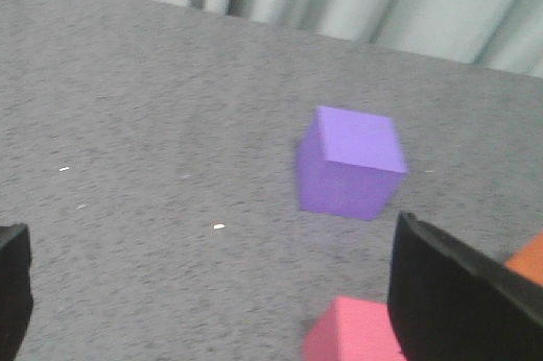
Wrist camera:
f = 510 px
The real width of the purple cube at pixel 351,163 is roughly 3.5 inches.
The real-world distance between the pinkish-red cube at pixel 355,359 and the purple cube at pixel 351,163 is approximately 5.6 inches.
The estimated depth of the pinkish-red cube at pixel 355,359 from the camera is 10.5 inches.
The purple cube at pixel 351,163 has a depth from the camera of 14.5 inches.
